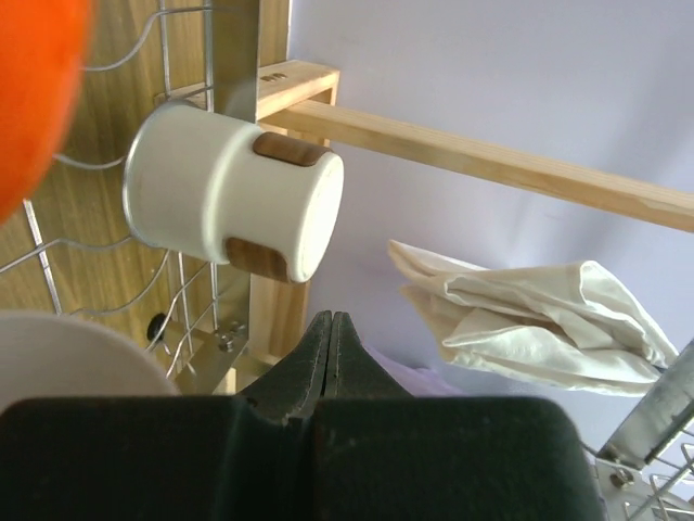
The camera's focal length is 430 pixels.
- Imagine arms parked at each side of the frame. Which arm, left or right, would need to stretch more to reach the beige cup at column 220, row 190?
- right
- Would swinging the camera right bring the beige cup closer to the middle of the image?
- no
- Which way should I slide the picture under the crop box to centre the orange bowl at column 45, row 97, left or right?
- right
